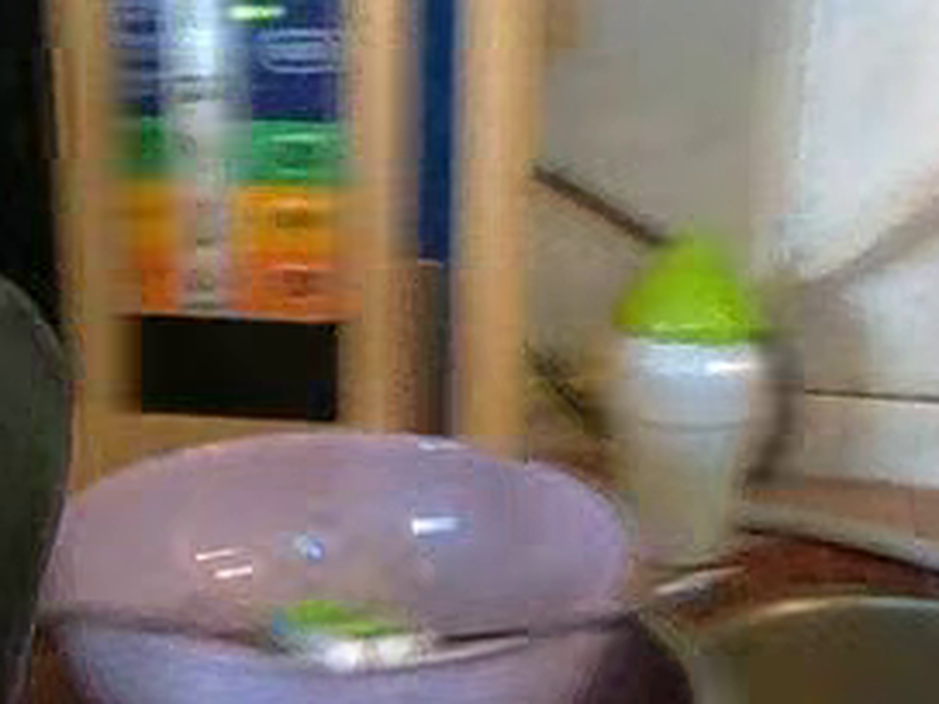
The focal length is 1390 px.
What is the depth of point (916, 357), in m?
0.55
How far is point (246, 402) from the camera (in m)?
0.42
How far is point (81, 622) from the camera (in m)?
0.31
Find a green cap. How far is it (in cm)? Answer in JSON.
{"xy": [688, 298], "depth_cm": 46.0}
